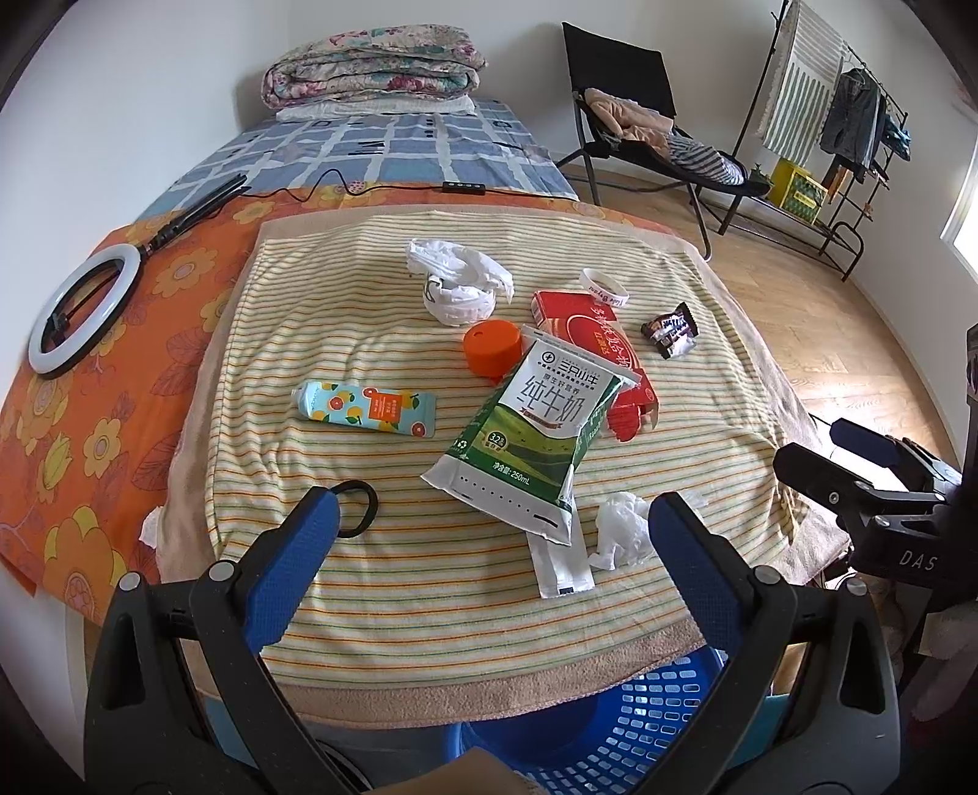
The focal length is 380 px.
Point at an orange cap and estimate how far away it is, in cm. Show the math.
Pixel: (494, 346)
Edges: (466, 358), (521, 343)
Size in the image = √((521 - 466)² + (358 - 343)²) = 57 px
Physical size ≈ 4.4 cm
Depth = focal length × physical size / size in the image = 380 × 4.4 / 57 = 29.3 cm
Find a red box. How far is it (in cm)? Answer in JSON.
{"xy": [575, 318], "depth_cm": 33.6}
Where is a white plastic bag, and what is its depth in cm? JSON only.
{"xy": [463, 282], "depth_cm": 31.4}
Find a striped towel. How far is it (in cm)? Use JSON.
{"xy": [433, 597], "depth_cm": 20.3}
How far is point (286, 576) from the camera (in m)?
0.07
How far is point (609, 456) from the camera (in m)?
0.28
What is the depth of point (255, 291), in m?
0.33
